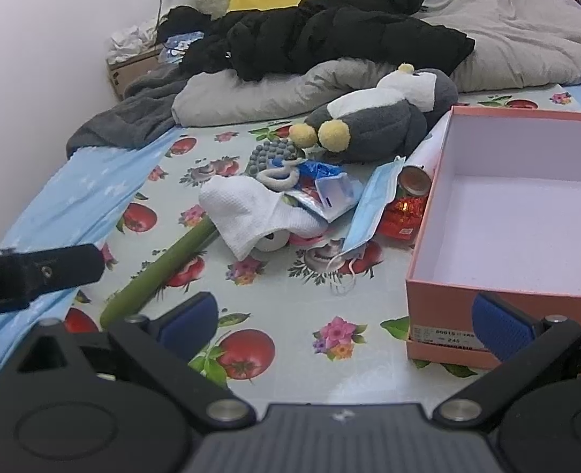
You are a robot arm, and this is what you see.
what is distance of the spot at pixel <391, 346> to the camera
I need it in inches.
15.7 inches
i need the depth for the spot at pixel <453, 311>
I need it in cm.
30.9 centimetres
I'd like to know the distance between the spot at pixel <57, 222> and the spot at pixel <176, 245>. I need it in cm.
40.2 centimetres
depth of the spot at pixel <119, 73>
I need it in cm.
188.1 centimetres
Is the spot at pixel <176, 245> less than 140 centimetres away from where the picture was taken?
Yes
